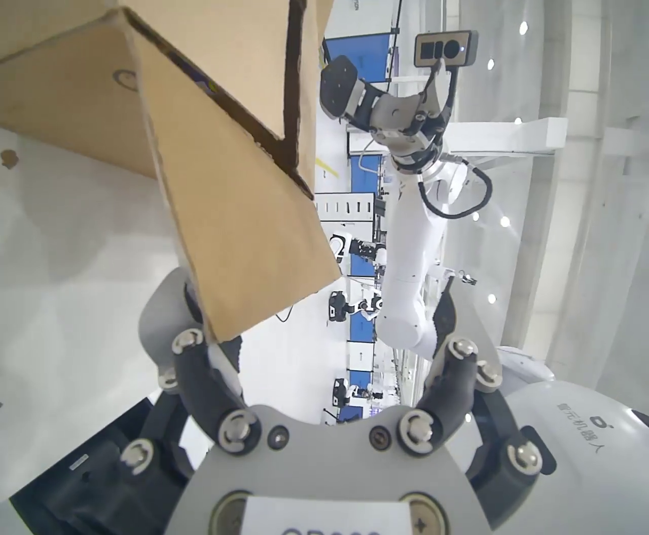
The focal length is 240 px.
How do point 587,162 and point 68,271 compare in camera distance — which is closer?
point 68,271

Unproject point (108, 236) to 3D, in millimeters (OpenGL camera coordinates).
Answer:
(-216, 30, -225)

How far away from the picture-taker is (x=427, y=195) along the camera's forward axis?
387mm

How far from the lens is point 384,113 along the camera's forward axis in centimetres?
26.8

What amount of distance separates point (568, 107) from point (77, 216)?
912.7 centimetres

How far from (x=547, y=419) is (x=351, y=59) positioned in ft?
16.180

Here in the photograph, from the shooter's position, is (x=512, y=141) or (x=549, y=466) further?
(x=512, y=141)

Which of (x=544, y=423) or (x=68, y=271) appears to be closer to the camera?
(x=68, y=271)

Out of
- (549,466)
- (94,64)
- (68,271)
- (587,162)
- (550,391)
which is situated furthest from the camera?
(587,162)

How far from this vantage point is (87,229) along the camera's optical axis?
8.07 inches

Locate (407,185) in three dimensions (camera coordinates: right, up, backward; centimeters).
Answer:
(12.1, 12.8, -37.8)

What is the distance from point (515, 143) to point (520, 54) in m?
2.252

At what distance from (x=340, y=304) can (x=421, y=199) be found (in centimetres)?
520.0

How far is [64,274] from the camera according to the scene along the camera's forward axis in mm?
188

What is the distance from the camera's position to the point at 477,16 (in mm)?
5306

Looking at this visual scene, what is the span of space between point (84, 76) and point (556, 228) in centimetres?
876.6

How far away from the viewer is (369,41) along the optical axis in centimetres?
329.9

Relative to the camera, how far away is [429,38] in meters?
0.263

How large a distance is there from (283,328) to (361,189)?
641.6cm

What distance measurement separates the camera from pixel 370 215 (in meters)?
3.197

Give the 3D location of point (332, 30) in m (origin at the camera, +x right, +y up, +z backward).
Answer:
(0.018, 3.162, -3.056)

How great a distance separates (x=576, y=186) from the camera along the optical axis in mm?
5961

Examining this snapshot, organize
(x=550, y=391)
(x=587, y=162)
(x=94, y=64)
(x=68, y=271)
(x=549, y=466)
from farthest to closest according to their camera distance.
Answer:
1. (x=587, y=162)
2. (x=550, y=391)
3. (x=549, y=466)
4. (x=68, y=271)
5. (x=94, y=64)
